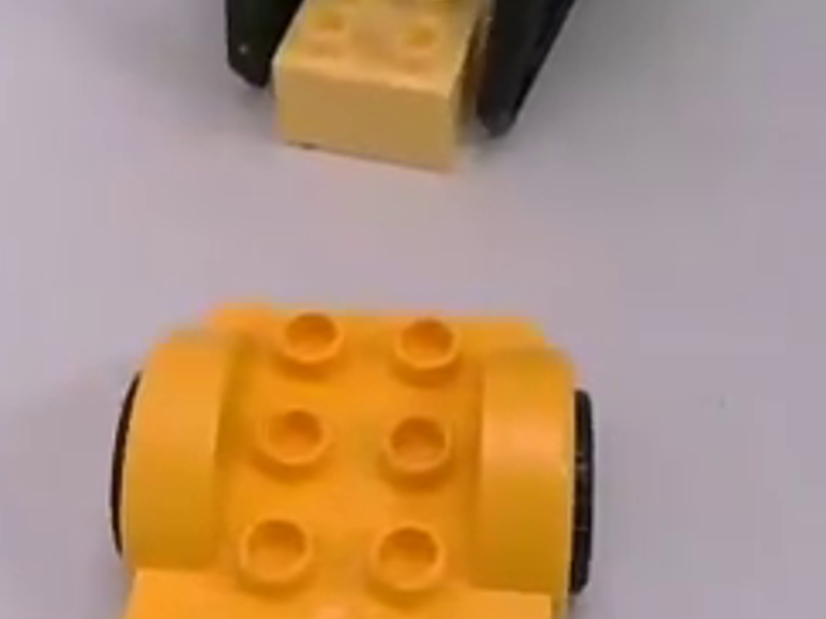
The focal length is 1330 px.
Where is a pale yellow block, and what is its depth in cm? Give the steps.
Pixel: (375, 62)
Edges: (288, 39), (472, 69)
Apparent span = √((472 - 288)² + (69 - 39)²) = 186 px
Actual span ≈ 3.3 cm
Depth = focal length · actual span / apparent span = 1330 · 3.3 / 186 = 23.6 cm
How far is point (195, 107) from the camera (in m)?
0.251
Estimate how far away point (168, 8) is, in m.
0.270
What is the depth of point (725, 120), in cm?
24.8
